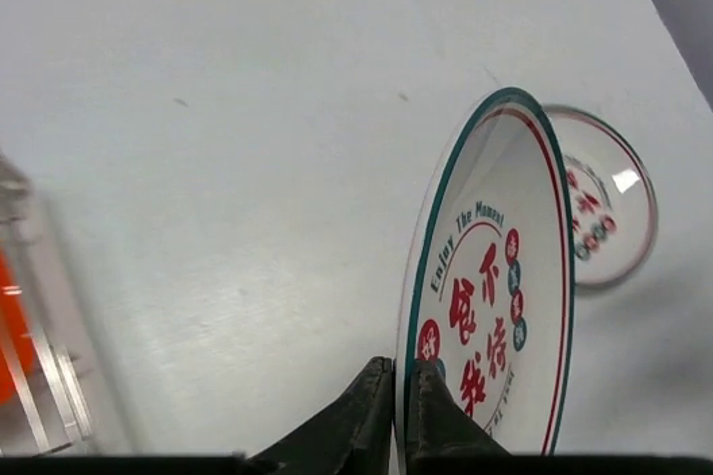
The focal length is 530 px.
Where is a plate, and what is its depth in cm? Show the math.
Position in the image: (613, 199)
Endpoints: (593, 116), (623, 279)
Apparent size = sqrt((623 - 593)^2 + (279 - 116)^2) = 166 px
Physical size ≈ 18.0 cm
Distance = focal length * physical size / apparent size = 530 * 18.0 / 166 = 57.5 cm
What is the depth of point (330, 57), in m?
0.51
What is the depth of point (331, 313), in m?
0.46
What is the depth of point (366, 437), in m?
0.09
